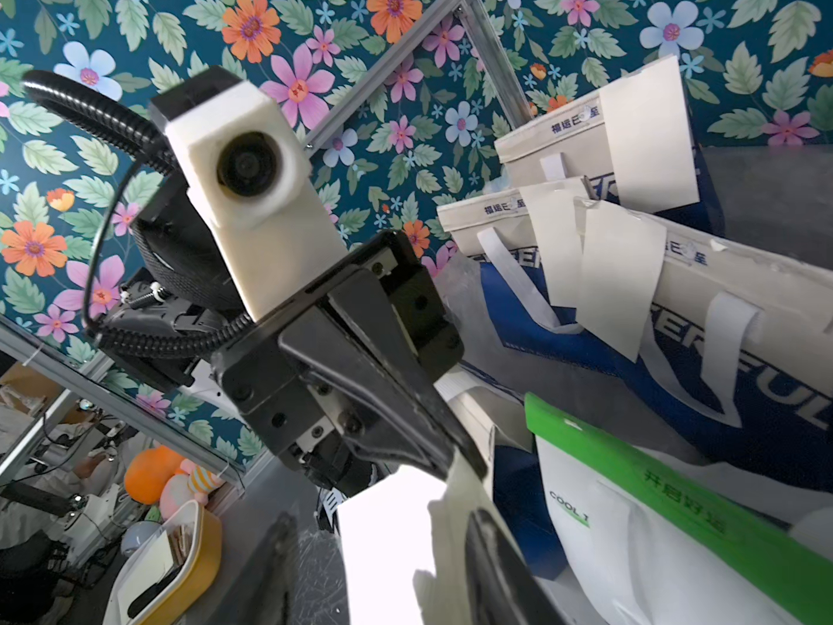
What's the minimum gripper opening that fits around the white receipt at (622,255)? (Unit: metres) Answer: The breadth of the white receipt at (622,255) is about 0.065 metres.
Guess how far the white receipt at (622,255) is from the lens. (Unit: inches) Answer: Relative to the camera, the white receipt at (622,255) sits at a depth of 12.9 inches.
